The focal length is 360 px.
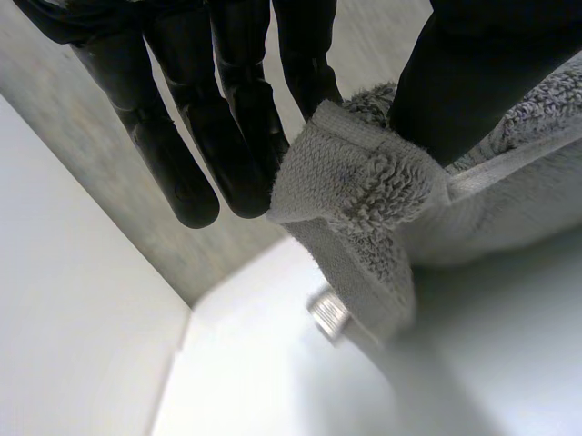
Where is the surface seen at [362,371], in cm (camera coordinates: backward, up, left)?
(-28.1, -12.0, -5.6)

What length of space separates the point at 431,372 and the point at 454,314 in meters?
0.05

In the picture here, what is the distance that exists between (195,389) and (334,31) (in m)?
0.60

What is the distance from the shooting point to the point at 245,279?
2.081ft

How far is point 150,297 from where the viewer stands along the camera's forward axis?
0.59 metres

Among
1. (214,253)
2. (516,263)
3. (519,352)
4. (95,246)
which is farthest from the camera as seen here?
(214,253)

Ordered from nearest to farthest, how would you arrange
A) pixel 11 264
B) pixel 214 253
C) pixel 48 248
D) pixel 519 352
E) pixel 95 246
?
pixel 519 352
pixel 11 264
pixel 48 248
pixel 95 246
pixel 214 253

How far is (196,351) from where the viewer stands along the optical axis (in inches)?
19.79

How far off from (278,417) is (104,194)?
51.9 centimetres

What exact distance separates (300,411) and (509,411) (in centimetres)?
15.2

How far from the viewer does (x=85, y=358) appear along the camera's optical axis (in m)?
0.39

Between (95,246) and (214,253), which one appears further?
(214,253)

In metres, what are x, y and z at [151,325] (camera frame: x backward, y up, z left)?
(-0.541, -0.159, 0.214)

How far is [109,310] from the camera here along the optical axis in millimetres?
483

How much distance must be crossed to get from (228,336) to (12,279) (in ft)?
0.84

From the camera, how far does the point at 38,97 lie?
0.59 m

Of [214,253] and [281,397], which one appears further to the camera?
[214,253]

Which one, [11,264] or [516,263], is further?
[11,264]

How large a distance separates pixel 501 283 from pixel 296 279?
0.920ft

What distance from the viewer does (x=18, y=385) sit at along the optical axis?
1.036ft

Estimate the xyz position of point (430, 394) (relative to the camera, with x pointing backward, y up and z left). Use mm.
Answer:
(-231, -113, -90)

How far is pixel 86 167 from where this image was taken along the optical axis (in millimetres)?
623

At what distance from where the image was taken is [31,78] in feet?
1.90
